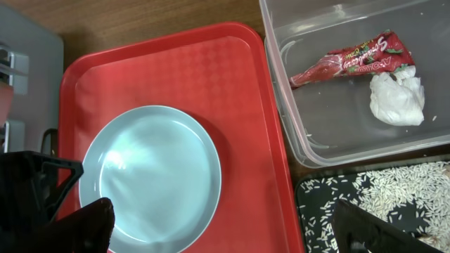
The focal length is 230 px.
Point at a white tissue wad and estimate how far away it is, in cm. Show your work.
Location: (397, 97)
Opposite edges: (397, 73), (397, 125)
Size in the image = 125 - 73 = 52 px
Actual size ≈ 5.6 cm
Depth = focal length * actual size / size in the image = 230 * 5.6 / 52 = 24.8 cm
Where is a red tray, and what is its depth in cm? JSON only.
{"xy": [194, 70], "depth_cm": 31.5}
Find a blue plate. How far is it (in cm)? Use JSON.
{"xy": [152, 164], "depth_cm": 29.4}
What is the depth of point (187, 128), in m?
0.294
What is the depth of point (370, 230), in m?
0.072
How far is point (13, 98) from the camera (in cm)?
28.1
